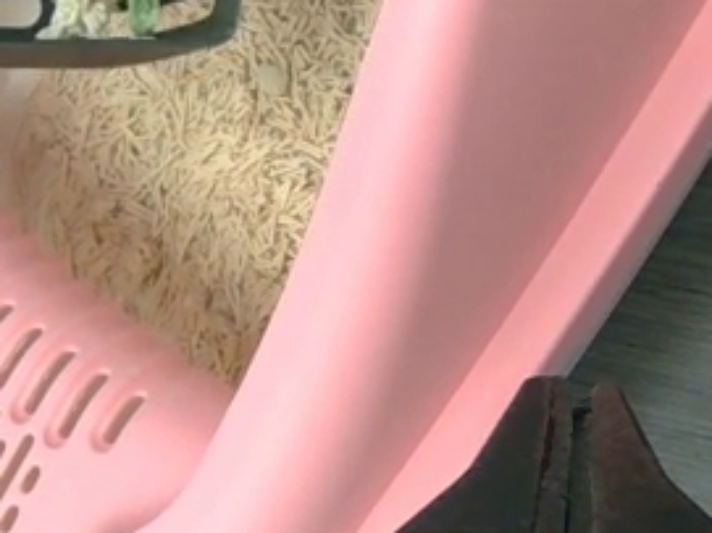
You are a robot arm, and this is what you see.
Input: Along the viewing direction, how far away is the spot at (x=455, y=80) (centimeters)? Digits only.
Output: 18.4
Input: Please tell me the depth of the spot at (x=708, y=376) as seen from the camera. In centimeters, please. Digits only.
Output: 28.2
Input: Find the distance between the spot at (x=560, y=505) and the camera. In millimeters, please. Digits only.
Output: 98
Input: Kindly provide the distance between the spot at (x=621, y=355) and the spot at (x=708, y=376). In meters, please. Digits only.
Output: 0.024
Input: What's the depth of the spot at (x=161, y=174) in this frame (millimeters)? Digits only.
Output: 377
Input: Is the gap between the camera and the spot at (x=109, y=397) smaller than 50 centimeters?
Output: yes
